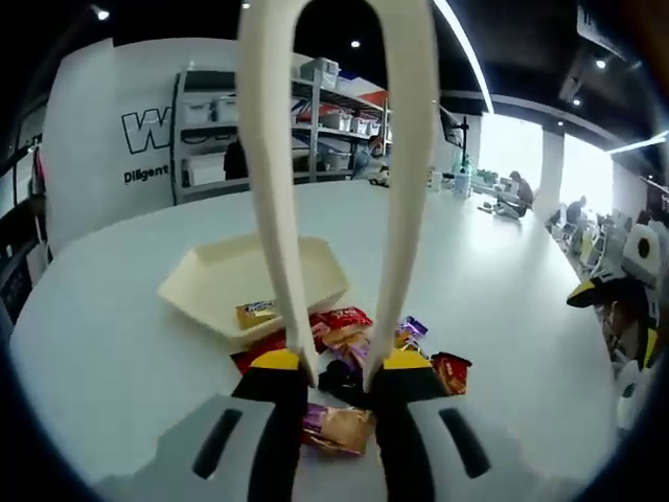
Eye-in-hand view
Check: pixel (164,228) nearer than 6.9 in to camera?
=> No
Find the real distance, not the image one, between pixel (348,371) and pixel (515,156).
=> 206 in
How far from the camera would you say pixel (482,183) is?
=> 117 in
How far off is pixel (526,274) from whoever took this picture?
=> 12 in
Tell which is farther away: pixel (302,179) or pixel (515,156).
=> Pixel (515,156)
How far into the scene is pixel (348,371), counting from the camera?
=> 5 in
